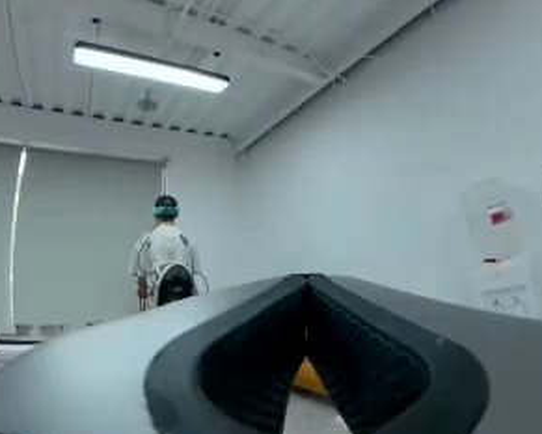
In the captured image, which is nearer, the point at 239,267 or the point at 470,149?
the point at 470,149

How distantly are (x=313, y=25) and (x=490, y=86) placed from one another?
1.432 meters

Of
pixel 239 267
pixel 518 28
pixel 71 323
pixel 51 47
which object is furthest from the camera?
pixel 239 267

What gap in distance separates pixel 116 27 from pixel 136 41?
210mm

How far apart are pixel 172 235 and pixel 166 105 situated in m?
1.624

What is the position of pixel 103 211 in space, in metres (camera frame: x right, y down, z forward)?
(-1.924, 0.015, 3.098)

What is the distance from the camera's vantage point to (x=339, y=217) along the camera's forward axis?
2546 millimetres

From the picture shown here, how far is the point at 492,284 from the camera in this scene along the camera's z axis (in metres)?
1.320

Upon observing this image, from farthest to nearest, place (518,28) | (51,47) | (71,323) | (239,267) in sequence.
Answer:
(239,267) > (71,323) > (51,47) > (518,28)

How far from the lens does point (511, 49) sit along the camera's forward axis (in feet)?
3.996

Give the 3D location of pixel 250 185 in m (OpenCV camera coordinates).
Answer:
(-0.272, -0.407, 3.706)

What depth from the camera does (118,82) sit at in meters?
2.343

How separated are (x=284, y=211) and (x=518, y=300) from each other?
2352 millimetres

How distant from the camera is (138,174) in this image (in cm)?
331.3

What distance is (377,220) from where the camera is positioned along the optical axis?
7.299 ft

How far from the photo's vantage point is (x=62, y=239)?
9.213 ft

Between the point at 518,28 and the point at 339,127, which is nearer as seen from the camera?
the point at 518,28

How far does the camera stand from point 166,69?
69.69 inches

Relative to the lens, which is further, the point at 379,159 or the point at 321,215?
the point at 321,215

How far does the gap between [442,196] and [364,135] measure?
2.851ft

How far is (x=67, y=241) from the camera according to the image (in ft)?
9.330

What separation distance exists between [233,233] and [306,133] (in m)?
1.650

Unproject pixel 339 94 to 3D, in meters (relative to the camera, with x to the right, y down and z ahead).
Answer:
(0.657, -1.158, 2.440)
